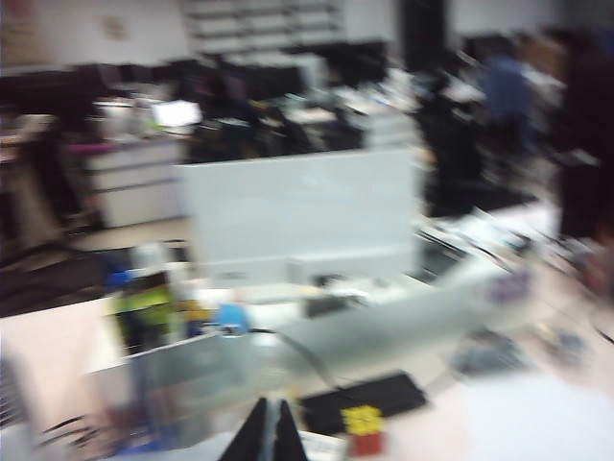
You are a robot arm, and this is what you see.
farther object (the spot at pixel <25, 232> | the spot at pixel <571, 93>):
the spot at pixel <25, 232>
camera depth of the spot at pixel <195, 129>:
11 ft
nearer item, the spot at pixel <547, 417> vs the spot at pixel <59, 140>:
the spot at pixel <547, 417>
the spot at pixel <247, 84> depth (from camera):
13 ft
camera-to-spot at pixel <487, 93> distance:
12 ft
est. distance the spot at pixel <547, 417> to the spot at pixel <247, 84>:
13 ft
